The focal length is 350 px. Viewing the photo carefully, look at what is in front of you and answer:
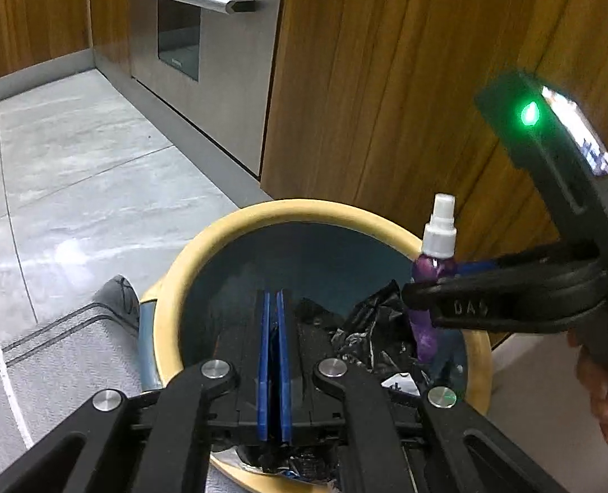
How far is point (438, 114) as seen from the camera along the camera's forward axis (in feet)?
0.99

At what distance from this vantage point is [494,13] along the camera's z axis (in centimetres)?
20.8

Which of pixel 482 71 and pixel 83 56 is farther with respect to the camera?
pixel 83 56

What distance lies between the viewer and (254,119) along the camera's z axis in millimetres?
506

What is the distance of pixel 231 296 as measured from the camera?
1.017 ft

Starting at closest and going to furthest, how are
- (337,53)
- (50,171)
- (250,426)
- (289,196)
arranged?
(250,426)
(337,53)
(289,196)
(50,171)

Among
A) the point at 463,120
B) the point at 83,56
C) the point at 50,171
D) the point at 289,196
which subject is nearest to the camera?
the point at 463,120

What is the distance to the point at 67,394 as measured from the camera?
0.612 feet

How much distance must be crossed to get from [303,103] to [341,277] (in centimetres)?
22.7

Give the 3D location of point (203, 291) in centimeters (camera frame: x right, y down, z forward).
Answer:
(-7.7, 3.6, 25.8)

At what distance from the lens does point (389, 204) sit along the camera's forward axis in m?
0.40

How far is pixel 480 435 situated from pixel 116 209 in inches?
27.78

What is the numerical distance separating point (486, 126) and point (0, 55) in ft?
4.71

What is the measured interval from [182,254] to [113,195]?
52.0cm

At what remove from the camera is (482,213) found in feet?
1.03

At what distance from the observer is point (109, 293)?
0.27m

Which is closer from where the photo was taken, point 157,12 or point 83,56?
point 157,12

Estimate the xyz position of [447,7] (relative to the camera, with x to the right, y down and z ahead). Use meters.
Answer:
(0.136, -0.208, 0.235)

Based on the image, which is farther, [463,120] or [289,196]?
[289,196]

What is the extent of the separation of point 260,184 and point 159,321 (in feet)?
1.33

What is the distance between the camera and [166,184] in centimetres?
69.2

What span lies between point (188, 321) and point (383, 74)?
29.9 cm

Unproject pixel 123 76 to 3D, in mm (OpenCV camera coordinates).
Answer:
(-552, -523, 866)
